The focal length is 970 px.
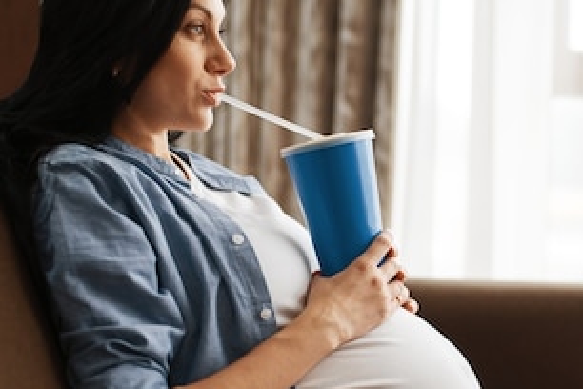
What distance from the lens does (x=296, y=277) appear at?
1146 mm

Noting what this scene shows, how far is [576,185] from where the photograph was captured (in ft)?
7.52

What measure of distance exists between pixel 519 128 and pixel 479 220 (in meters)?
0.24

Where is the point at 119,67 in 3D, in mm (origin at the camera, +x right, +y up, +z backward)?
(-203, 149, -1176)

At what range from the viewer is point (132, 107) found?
48.1 inches

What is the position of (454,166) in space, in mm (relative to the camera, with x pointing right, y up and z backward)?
(406, 69, -2392)

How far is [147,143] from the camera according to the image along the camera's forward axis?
1238mm

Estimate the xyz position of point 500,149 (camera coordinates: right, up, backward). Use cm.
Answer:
(51, 11, -232)

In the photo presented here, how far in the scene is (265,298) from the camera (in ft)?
3.56

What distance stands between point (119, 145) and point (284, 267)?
25cm

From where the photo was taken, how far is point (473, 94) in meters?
2.33

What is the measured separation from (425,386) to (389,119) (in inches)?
50.4

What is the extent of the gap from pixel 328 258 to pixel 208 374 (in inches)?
8.6

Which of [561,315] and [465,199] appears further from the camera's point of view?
[465,199]

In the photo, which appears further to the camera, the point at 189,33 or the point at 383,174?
the point at 383,174

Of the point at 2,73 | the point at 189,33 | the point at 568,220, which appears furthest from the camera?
the point at 568,220

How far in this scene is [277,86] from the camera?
2401 mm

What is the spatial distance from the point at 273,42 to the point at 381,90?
299 mm

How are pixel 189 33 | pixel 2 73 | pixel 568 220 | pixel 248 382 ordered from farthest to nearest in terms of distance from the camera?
1. pixel 568 220
2. pixel 2 73
3. pixel 189 33
4. pixel 248 382

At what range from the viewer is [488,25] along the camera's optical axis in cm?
232

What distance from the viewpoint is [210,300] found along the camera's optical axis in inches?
41.1

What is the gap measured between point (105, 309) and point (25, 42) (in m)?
0.62

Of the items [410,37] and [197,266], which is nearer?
[197,266]
